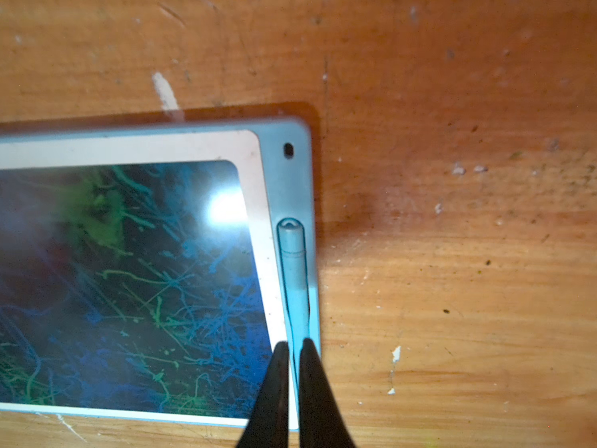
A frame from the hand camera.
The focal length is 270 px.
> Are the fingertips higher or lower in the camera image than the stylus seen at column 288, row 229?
lower
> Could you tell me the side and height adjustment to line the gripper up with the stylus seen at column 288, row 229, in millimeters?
4 left; 37 up
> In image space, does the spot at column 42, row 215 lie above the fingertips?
yes
